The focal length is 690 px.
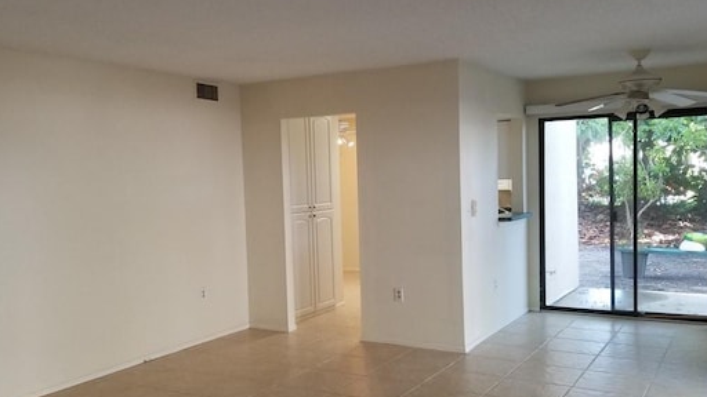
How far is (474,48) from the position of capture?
500 centimetres

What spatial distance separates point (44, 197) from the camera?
15.4 ft

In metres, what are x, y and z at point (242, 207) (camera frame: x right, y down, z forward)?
(-1.06, 0.09, 6.55)

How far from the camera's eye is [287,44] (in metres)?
4.60

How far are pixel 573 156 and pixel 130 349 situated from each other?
460 centimetres

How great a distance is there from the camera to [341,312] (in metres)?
7.24

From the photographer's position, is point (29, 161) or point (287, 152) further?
point (287, 152)

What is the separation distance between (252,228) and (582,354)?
10.3ft

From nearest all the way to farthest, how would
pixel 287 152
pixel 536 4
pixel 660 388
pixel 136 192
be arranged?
pixel 536 4 → pixel 660 388 → pixel 136 192 → pixel 287 152

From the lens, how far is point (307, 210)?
6963mm

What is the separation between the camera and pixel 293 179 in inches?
266

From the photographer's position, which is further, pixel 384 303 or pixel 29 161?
pixel 384 303

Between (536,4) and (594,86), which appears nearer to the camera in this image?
(536,4)

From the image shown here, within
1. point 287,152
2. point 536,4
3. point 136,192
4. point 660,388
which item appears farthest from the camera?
point 287,152

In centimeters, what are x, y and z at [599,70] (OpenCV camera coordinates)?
(226, -117, 635)

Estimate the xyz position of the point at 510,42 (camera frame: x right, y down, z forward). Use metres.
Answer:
(1.08, -1.08, 4.78)

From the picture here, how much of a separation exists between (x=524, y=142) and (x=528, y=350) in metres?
2.36

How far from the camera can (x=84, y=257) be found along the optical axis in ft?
16.4

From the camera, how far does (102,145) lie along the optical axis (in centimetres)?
514

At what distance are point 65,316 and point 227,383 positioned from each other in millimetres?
1246

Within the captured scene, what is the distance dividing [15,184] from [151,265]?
1.34 metres

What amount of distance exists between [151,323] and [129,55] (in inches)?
84.0

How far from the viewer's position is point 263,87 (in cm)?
637
